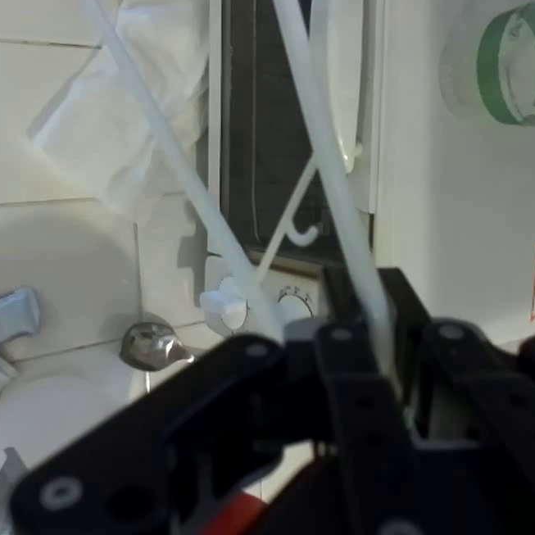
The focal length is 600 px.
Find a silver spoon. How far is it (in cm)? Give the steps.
Position in the image: (151, 344)
Endpoints: (141, 370), (173, 329)
Size in pixels = √((173 - 141)² + (370 - 329)²) = 52 px
True size ≈ 4.1 cm
Depth = focal length · true size / size in pixels = 600 · 4.1 / 52 = 47.3 cm
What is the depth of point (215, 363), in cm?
11.6
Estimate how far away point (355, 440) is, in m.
0.088
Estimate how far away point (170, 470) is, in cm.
9.2
